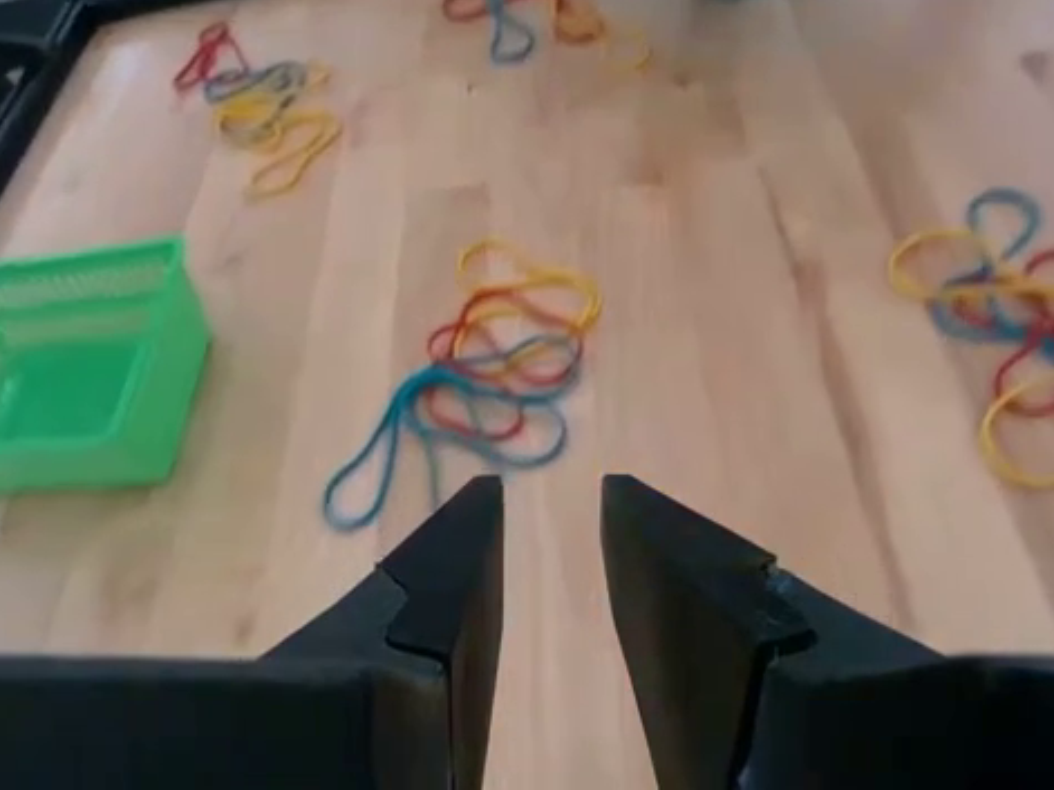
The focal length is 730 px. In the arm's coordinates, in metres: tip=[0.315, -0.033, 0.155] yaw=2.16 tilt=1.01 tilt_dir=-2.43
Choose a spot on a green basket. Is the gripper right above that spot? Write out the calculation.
Green basket: at (25, 383)
Going straight down, the gripper lands at: (612, 746)
Error right in the image ~ -0.292 m
Error up in the image ~ 0.186 m
Image right, in the arm's axes = (cos(yaw), sin(yaw)) = (cos(2.16), sin(2.16)) = (-0.556, 0.831)
Image up, in the arm's axes = (-sin(yaw), cos(yaw)) = (-0.831, -0.556)
Move = error right * image right + error up * image up = -0.292 * (-0.556, 0.831) + 0.186 * (-0.831, -0.556) = (0.008, -0.346) m
Target = tip + move = (0.315, -0.033) + (0.008, -0.346) = (0.323, -0.379) m
Distance to move = sqrt(0.008**2 + (-0.346)**2) = 0.346 m
Lined up (within 0.02 m)? 0.346 >= 0.02, so no
